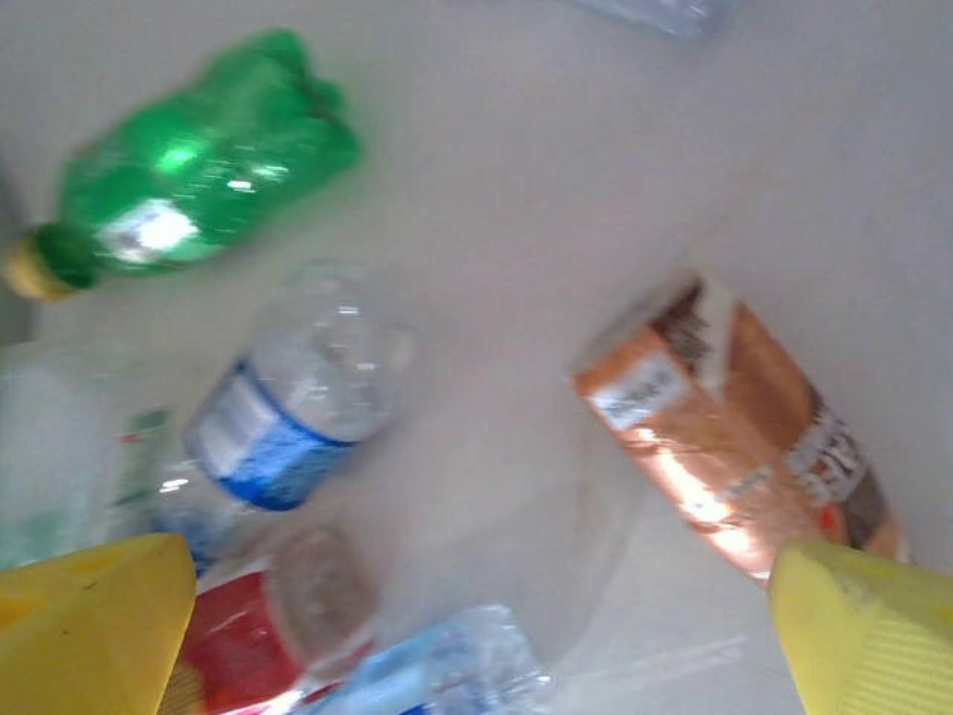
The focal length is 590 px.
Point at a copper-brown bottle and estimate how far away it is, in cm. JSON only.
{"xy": [730, 432], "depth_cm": 16.6}
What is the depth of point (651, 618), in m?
0.226
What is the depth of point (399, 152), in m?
0.248
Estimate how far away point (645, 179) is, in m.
0.224
